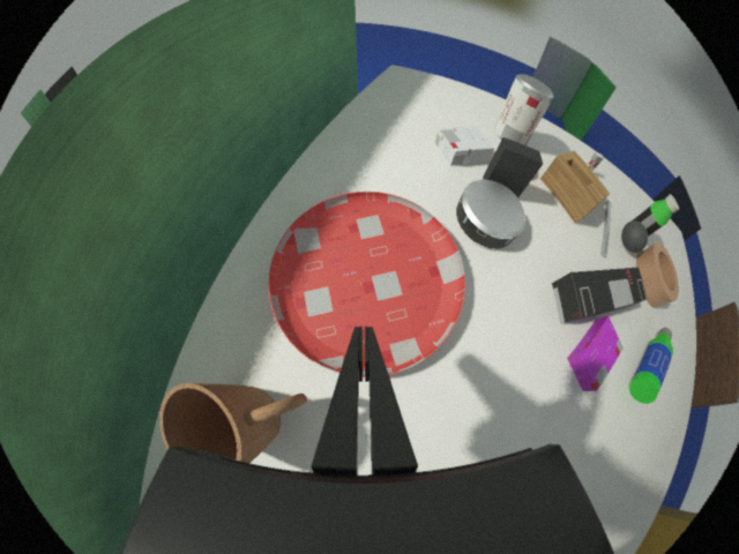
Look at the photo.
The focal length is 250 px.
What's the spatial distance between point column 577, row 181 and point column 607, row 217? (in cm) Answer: 13
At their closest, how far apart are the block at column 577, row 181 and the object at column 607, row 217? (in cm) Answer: 4
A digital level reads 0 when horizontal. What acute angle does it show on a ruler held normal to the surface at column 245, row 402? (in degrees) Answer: 3
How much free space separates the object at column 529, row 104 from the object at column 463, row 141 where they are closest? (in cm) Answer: 6
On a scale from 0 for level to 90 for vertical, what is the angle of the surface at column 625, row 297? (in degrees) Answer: 0
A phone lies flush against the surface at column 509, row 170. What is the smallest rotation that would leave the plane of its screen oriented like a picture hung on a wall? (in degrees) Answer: 0
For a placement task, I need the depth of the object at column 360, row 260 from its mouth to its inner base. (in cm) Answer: 2
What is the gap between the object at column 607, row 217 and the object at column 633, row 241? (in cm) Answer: 3
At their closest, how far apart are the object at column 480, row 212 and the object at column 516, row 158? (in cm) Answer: 1
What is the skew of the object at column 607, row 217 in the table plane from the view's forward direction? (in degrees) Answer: 38
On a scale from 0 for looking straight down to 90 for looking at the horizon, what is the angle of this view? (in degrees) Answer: 20
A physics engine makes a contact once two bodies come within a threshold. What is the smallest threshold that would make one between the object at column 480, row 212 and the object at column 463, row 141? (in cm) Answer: 6
